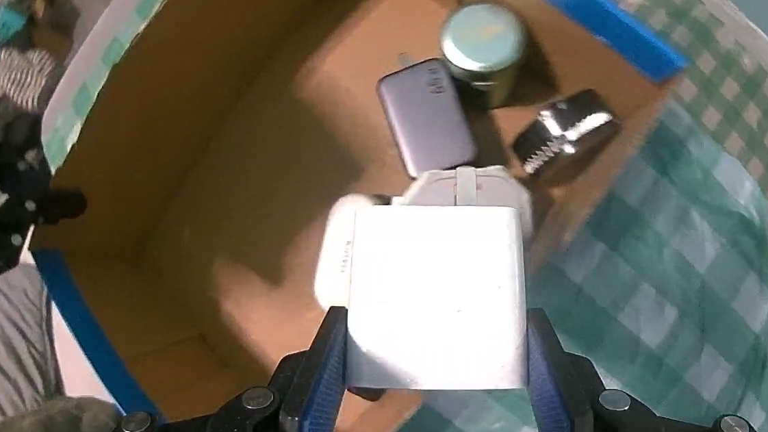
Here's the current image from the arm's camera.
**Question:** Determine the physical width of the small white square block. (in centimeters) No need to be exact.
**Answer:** 5 cm

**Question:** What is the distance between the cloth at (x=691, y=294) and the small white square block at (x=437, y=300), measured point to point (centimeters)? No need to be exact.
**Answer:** 21 cm

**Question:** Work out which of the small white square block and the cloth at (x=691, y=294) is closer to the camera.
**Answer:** the small white square block

